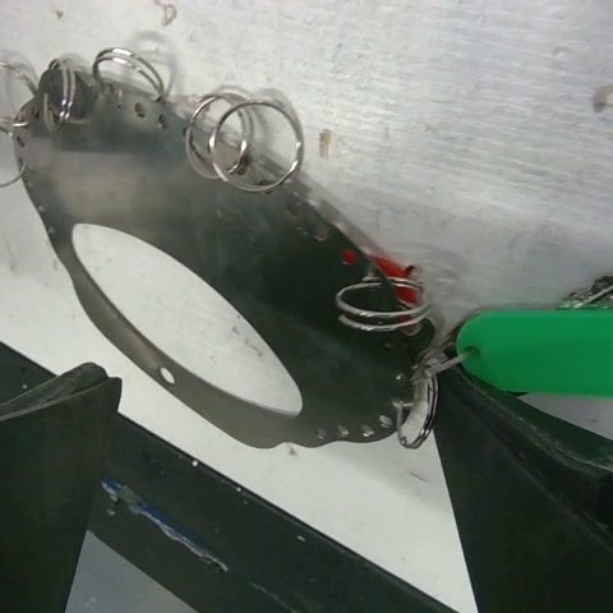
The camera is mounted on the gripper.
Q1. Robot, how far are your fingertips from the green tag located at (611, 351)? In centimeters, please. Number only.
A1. 8.1

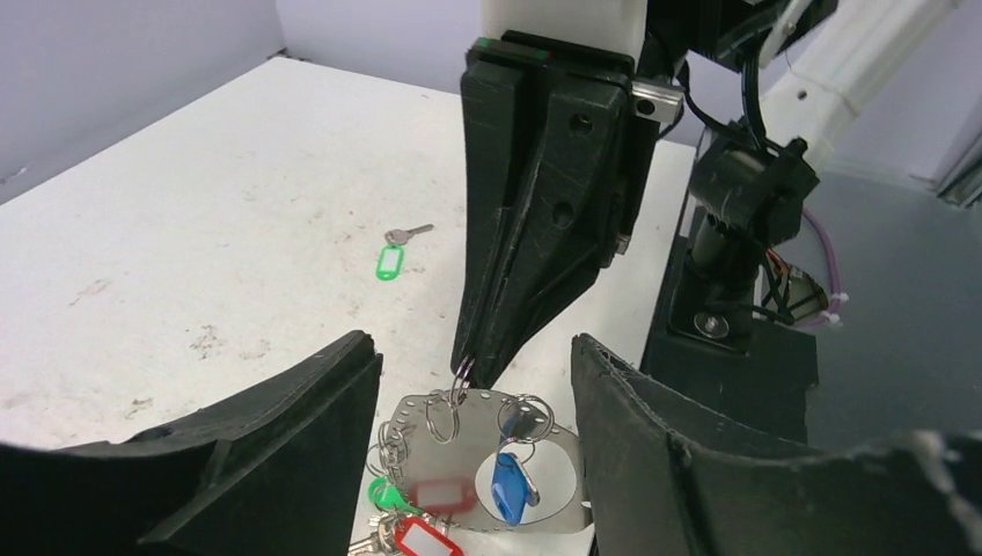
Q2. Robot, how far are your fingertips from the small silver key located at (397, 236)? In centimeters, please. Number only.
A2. 39.8

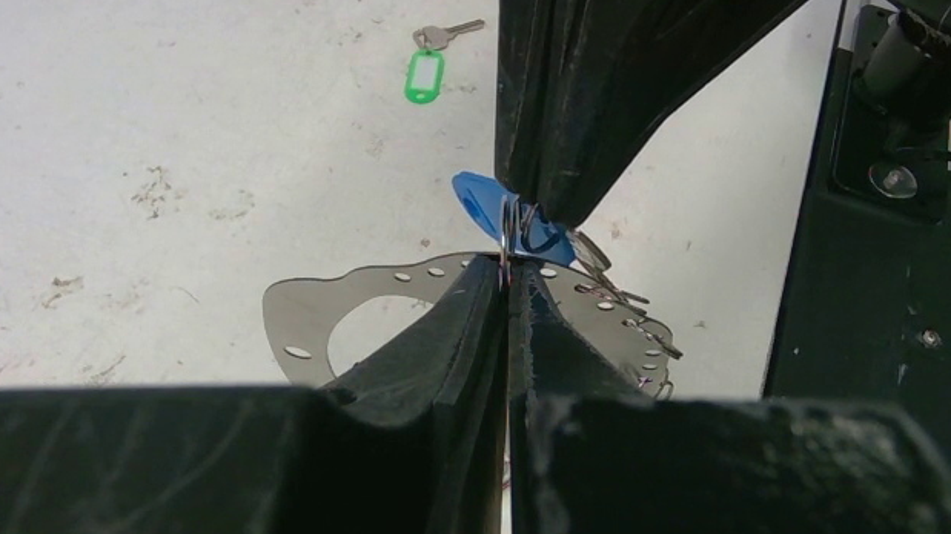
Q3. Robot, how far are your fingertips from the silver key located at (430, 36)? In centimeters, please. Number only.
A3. 35.7

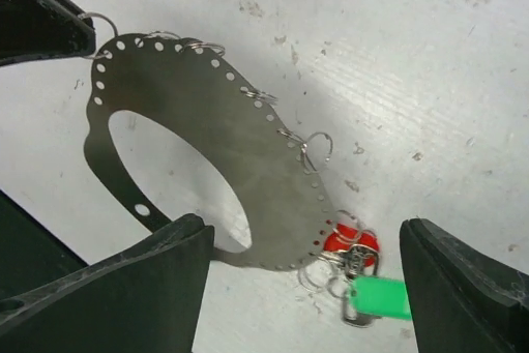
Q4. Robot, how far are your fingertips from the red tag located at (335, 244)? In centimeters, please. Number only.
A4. 14.1

